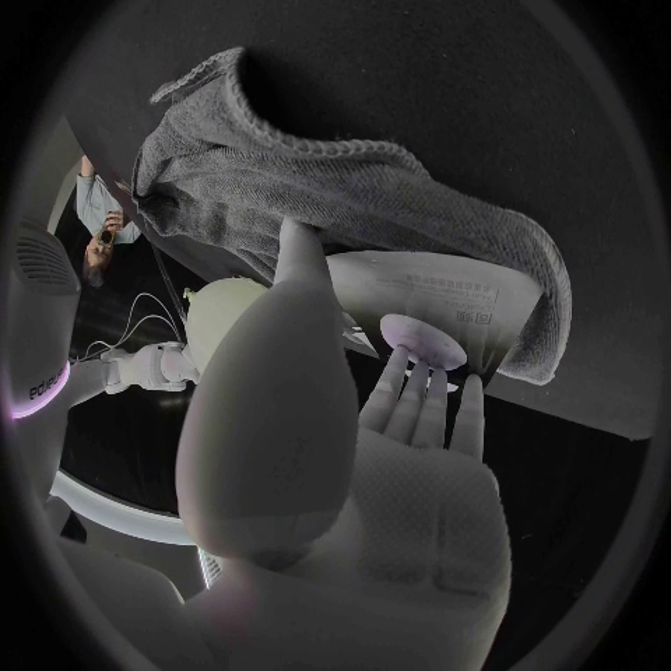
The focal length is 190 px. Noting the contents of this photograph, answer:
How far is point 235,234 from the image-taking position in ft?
0.419

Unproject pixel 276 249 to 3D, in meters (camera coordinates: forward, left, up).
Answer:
(0.127, 0.043, 0.048)

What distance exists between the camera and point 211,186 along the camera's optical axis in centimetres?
8.6

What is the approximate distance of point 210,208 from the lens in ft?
0.375

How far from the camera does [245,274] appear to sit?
279mm

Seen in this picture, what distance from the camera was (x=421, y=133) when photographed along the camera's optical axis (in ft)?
0.129

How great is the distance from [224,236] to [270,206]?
0.246 ft

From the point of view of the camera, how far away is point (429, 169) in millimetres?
47

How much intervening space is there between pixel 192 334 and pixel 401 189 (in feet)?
0.955

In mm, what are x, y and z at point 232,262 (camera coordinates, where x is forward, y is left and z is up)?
(253, 157, 87)

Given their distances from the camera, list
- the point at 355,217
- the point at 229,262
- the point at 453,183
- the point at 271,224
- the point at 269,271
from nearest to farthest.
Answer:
the point at 453,183
the point at 355,217
the point at 271,224
the point at 269,271
the point at 229,262

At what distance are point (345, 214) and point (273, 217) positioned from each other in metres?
0.054

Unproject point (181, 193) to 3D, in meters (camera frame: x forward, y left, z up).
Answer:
(0.104, 0.124, 0.089)

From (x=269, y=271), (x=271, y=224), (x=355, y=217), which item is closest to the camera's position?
(x=355, y=217)

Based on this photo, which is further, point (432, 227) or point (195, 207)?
point (195, 207)

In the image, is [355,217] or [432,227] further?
[355,217]

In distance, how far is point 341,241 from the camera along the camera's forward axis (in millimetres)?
108

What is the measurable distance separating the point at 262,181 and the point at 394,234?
6.6 cm

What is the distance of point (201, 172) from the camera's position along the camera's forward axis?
0.254 ft

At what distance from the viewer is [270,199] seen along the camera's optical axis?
0.082m

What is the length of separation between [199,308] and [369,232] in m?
0.259

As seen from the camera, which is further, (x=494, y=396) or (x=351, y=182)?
(x=494, y=396)

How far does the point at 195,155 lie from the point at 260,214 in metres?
0.050
